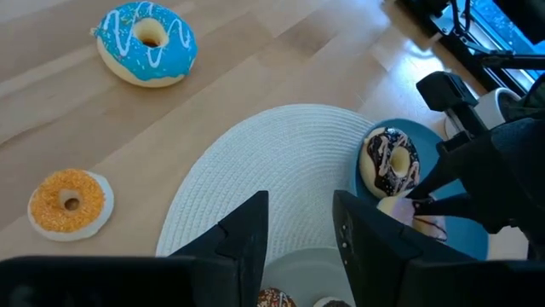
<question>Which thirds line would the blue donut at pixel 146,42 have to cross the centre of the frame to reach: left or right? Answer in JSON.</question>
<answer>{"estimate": "right"}</answer>
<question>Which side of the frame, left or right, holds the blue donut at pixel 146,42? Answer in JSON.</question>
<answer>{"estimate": "left"}</answer>
